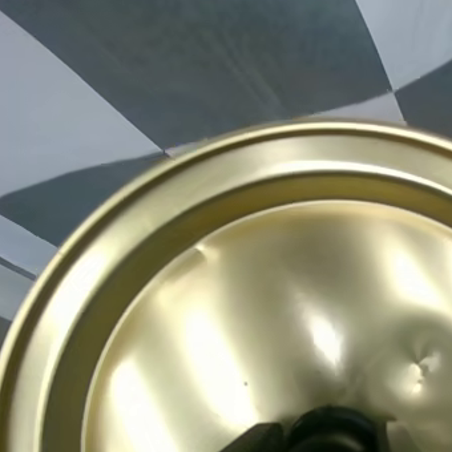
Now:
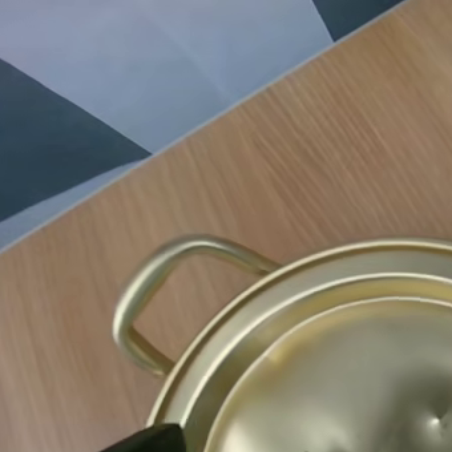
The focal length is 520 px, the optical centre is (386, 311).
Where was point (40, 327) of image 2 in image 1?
hidden
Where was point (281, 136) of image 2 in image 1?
hidden
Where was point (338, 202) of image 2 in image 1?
hidden
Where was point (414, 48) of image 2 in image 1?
out of view
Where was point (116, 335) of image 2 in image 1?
hidden
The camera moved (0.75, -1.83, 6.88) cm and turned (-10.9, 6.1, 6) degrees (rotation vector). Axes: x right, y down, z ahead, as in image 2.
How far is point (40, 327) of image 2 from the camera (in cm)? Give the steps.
Match in image 1: hidden, so can't triangulate
Estimated depth ≈ 29.2 cm
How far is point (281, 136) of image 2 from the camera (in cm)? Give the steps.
Match in image 1: hidden, so can't triangulate
Estimated depth ≈ 27.4 cm
